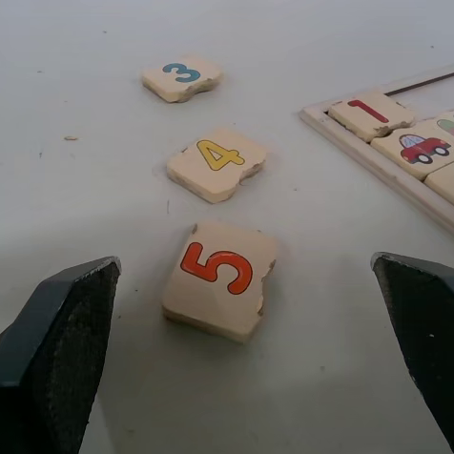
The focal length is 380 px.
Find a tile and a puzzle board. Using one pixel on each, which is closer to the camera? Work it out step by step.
Tile: at (214, 293), depth ≈ 10.4 cm
Puzzle board: at (404, 91), depth ≈ 21.2 cm
Depths: 10.4 < 21.2
Closer to the camera: tile
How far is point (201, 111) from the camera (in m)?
0.178
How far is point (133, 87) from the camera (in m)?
0.188
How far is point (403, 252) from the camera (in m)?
0.130
